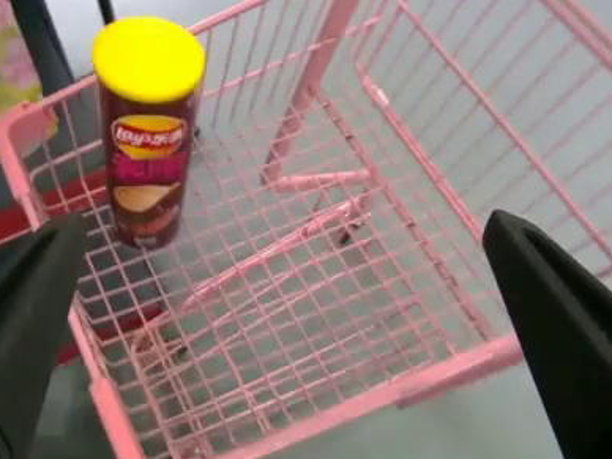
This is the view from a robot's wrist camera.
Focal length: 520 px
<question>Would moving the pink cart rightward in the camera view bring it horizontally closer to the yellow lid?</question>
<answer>no</answer>
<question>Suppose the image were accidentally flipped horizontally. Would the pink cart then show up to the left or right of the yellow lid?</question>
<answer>left</answer>
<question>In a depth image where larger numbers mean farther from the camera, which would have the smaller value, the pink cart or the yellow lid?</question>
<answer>the yellow lid</answer>
